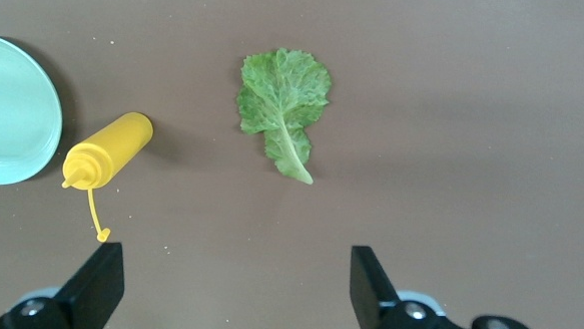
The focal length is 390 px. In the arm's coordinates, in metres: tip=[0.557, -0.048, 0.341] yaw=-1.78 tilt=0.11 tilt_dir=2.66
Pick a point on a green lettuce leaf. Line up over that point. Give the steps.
Green lettuce leaf: at (281, 100)
Spot straight below the gripper: (262, 102)
Gap right in the picture ≈ 0.024 m
Gap up in the picture ≈ 0.003 m
Picture right, in the arm's axes = (cos(yaw), sin(yaw)) = (cos(-1.78), sin(-1.78)) = (-0.208, -0.978)
Picture up, in the arm's axes = (-sin(yaw), cos(yaw)) = (0.978, -0.208)
Move = gap right × picture right + gap up × picture up = 0.024 × (-0.208, -0.978) + 0.003 × (0.978, -0.208) = (-0.002, -0.024) m
Goal = tip + move = (0.557, -0.048) + (-0.002, -0.024) = (0.555, -0.072) m
Distance to move = √((-0.002)² + (-0.024)²) = 0.024 m
Lined up already (within 0.02 m)? 0.024 ≥ 0.02, so no
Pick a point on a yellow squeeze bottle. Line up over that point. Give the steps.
Yellow squeeze bottle: at (95, 158)
Spot straight below the gripper: (262, 102)
Gap right in the picture ≈ -0.156 m
Gap up in the picture ≈ -0.027 m
Picture right, in the arm's axes = (cos(yaw), sin(yaw)) = (cos(-1.78), sin(-1.78)) = (-0.208, -0.978)
Picture up, in the arm's axes = (-sin(yaw), cos(yaw)) = (0.978, -0.208)
Move = gap right × picture right + gap up × picture up = -0.156 × (-0.208, -0.978) + (-0.027) × (0.978, -0.208) = (0.006, 0.158) m
Goal = tip + move = (0.557, -0.048) + (0.006, 0.158) = (0.563, 0.110) m
Distance to move = √(0.006² + 0.158²) = 0.158 m
Lined up already (within 0.02 m)? 0.158 ≥ 0.02, so no
